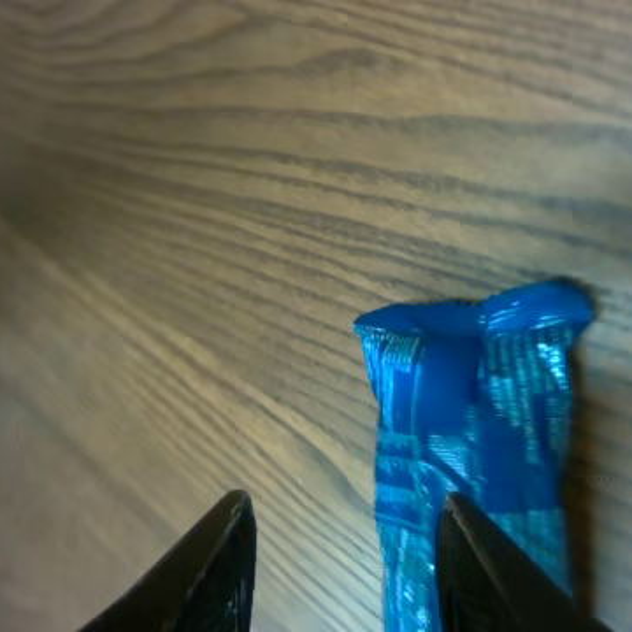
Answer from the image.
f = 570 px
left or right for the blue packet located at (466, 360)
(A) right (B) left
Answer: A
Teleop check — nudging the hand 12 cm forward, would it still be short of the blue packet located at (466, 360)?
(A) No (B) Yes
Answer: A
